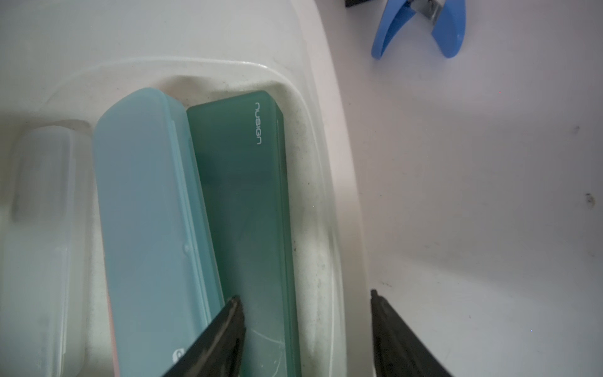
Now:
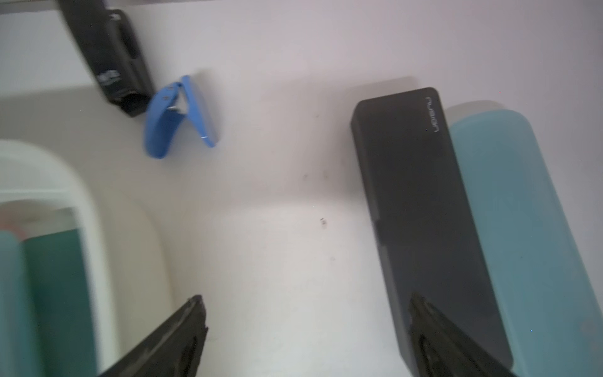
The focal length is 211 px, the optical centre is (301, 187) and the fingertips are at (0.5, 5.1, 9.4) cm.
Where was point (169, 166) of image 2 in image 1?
[382, 70]
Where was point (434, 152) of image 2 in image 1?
out of view
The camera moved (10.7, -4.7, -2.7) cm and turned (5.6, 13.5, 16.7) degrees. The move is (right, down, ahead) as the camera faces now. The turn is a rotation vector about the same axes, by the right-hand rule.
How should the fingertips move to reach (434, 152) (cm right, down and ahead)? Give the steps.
In image 1: out of view, so can't triangulate
Estimated depth ≈ 16.8 cm
Right of the camera ≈ 10.6 cm
Down from the camera ≈ -2.6 cm
Offset = (right, down, depth) - fingertips = (10.6, -2.6, 16.8) - (0.5, 5.1, 9.4) = (10.1, -7.7, 7.4) cm
Between the fingers? no
